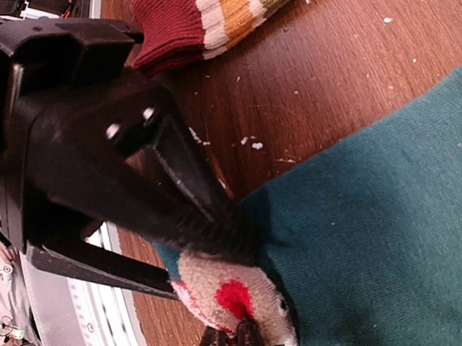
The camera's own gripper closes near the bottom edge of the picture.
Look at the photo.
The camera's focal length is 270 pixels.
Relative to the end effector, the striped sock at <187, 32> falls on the left.
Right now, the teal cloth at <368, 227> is 62 millimeters from the gripper tips.
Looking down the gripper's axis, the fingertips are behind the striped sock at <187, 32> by 66 millimeters.
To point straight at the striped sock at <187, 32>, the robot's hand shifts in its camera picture up.
